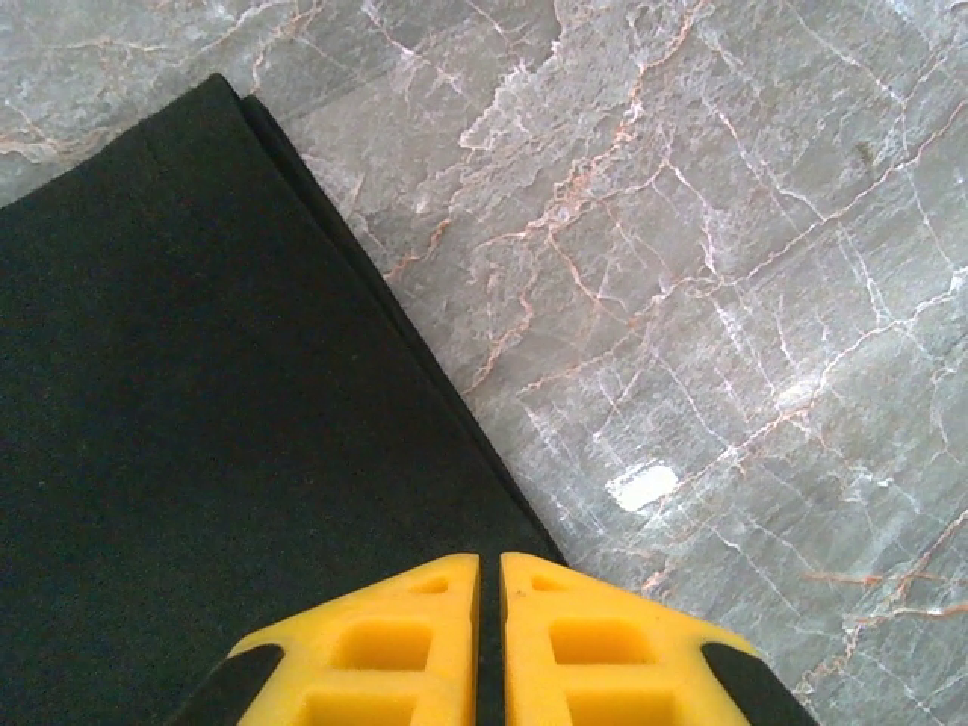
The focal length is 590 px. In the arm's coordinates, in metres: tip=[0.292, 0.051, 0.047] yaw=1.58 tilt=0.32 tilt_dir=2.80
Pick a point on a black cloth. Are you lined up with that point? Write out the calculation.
Black cloth: pixel (239, 442)
Going straight down, the gripper lands at: (476, 509)
Offset right in the image ~ -0.046 m
Offset up in the image ~ 0.015 m
Image right, in the arm's axes = (cos(yaw), sin(yaw)) = (cos(1.58), sin(1.58)) = (-0.009, 1.000)
Image up, in the arm's axes = (-sin(yaw), cos(yaw)) = (-1.000, -0.009)
Move = offset right * image right + offset up * image up = -0.046 * (-0.009, 1.000) + 0.015 * (-1.000, -0.009) = (-0.015, -0.046) m
Goal = tip + move = (0.292, 0.051) + (-0.015, -0.046) = (0.277, 0.005) m
Length of the move = sqrt((-0.015)**2 + (-0.046)**2) = 0.048 m
Lined up (within 0.02 m)? 0.048 >= 0.02, so no
